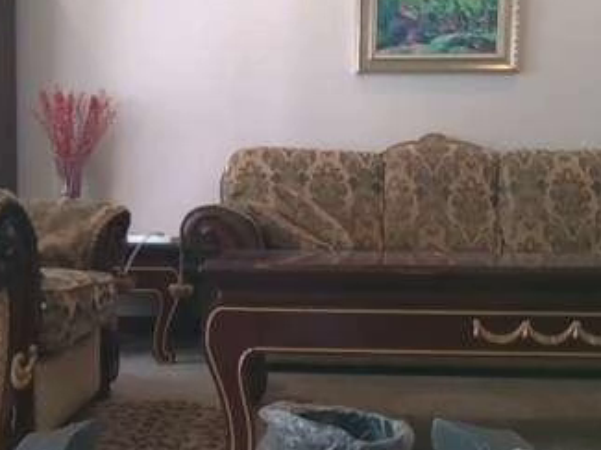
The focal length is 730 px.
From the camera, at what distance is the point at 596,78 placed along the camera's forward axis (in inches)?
147.55

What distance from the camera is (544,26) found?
147.51 inches

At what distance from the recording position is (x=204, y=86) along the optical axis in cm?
372.5

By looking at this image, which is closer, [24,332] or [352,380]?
[24,332]

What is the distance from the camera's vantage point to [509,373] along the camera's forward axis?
9.231 ft

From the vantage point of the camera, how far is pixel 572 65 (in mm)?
3748

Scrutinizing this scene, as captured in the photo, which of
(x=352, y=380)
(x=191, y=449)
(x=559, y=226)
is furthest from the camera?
(x=559, y=226)

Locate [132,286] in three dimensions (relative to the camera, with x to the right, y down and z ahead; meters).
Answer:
(-0.614, 0.224, 2.602)

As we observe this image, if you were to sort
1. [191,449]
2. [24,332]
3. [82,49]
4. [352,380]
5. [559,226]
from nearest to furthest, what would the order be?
[24,332] → [191,449] → [352,380] → [559,226] → [82,49]

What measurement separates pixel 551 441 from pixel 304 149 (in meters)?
1.881

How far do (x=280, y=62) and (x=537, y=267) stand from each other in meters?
2.379

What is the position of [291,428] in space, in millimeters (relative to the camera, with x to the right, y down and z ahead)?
(-16, 325, 1149)

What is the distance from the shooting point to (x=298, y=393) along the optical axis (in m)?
2.432

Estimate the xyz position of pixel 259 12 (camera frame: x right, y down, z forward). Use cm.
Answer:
(-21.2, -106.7, 373.0)

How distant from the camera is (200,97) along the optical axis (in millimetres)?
3725

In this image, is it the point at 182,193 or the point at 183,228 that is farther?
the point at 182,193

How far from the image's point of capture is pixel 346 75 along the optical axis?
3.735 m

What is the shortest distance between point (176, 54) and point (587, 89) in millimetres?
2037

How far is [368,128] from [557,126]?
919 millimetres

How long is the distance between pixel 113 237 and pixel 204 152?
145.6 centimetres

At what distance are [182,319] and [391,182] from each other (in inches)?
45.75

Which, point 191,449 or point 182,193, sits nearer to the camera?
point 191,449

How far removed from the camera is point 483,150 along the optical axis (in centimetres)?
354.0
